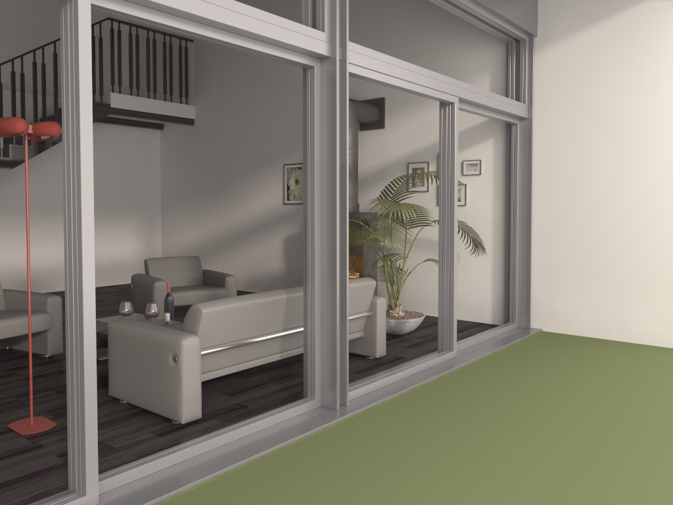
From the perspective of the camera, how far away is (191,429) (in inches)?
134

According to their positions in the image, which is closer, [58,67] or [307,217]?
[307,217]

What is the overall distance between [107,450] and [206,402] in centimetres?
84

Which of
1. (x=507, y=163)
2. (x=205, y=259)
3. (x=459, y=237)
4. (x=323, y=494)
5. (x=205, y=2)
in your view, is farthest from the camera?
(x=205, y=259)

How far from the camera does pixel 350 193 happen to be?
693 cm

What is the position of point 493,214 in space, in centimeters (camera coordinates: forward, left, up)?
(642, -174, 17)

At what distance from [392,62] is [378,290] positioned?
3.87m

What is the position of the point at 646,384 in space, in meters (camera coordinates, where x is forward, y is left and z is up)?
(4.26, -2.27, -1.13)

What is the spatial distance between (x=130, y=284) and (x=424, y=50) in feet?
20.4

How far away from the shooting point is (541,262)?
6105 mm

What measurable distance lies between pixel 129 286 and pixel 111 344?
20.1 feet

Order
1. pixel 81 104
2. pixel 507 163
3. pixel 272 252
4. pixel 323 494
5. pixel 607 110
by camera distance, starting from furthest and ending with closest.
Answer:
pixel 272 252 → pixel 507 163 → pixel 607 110 → pixel 323 494 → pixel 81 104

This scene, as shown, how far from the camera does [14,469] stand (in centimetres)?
287

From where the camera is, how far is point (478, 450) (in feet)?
10.2

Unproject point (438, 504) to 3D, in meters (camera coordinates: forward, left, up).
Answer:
(2.54, -0.45, -1.19)

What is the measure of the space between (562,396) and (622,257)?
2.19 m

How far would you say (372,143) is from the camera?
293 inches

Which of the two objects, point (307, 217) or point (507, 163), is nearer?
point (307, 217)

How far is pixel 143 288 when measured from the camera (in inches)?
247

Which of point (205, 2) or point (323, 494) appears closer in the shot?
point (323, 494)

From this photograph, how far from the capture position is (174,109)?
9.46 m

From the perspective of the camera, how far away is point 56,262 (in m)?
9.03

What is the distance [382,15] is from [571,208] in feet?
11.0
